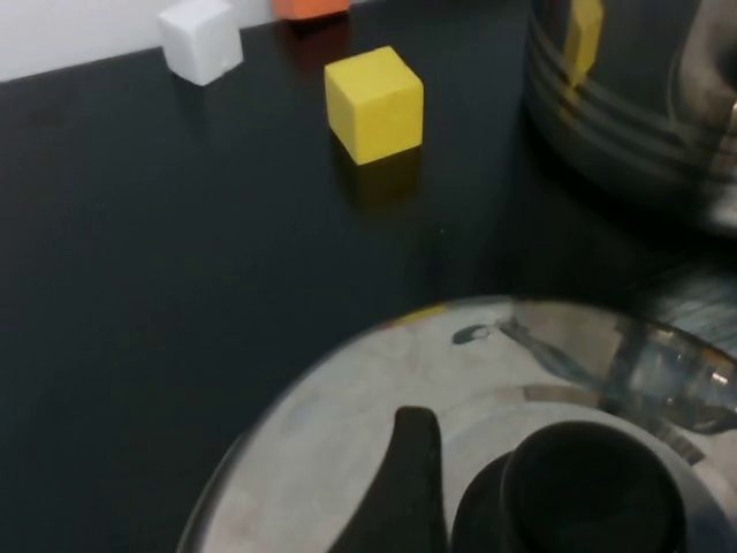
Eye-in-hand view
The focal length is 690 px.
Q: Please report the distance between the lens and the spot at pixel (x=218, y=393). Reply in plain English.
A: 263 millimeters, roughly.
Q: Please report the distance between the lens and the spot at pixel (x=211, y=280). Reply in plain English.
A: 304 millimeters, roughly.
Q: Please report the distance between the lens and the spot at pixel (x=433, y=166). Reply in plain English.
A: 353 millimeters, roughly.
